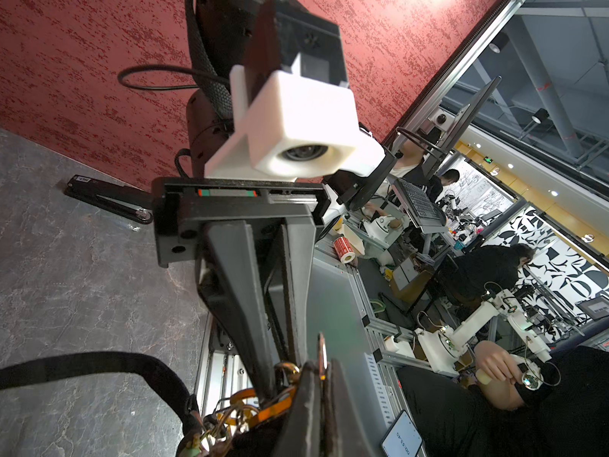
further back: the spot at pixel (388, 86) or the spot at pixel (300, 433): the spot at pixel (388, 86)
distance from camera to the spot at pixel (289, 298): 5 inches
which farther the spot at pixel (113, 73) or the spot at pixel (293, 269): the spot at pixel (113, 73)
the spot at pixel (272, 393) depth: 5 inches
